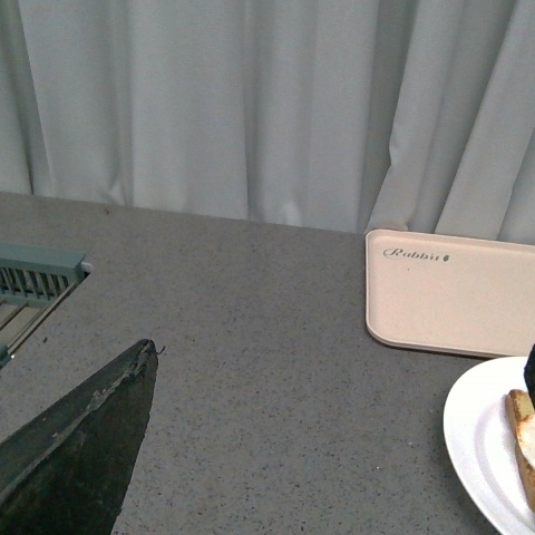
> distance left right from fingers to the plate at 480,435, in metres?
right by 0.155 metres
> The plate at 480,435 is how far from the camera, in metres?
approx. 0.396 metres
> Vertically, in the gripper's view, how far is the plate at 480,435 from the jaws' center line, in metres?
down by 0.256 metres
